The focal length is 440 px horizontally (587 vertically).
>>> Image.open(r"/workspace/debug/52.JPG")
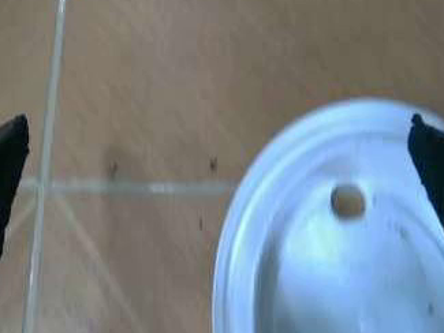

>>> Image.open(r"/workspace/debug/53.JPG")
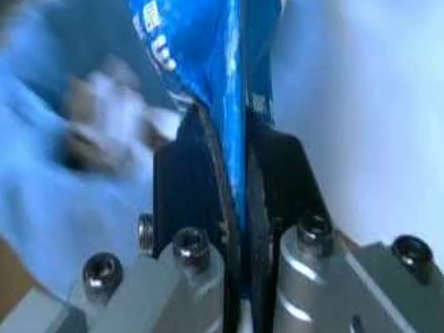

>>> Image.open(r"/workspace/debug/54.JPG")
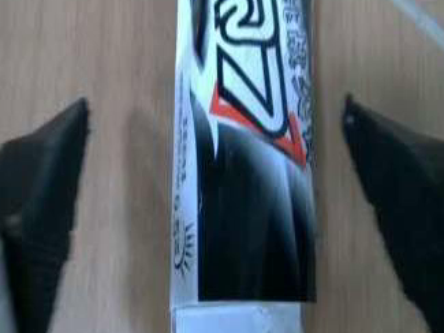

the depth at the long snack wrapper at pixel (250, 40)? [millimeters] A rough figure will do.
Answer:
125 millimetres
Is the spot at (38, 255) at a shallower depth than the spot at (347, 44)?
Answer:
yes
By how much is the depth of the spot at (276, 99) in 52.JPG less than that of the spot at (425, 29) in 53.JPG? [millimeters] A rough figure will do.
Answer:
276 millimetres
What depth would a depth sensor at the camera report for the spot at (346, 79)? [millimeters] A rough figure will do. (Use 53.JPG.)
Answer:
502 millimetres
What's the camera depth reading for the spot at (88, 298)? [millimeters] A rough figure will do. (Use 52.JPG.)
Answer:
139 millimetres
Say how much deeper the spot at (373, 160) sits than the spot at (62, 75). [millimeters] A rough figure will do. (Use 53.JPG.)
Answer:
161 millimetres
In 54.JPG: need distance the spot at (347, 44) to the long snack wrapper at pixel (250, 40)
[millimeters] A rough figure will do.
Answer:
39 millimetres
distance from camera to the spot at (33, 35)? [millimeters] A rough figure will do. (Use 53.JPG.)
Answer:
340 millimetres
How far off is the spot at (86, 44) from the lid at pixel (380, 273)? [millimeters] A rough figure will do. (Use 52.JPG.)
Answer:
114 millimetres
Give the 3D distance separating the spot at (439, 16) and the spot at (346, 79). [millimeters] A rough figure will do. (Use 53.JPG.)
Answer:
108 millimetres
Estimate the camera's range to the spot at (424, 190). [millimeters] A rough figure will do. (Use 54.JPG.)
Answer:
100 millimetres
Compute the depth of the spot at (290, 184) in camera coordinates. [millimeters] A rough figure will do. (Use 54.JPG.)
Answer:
120 millimetres
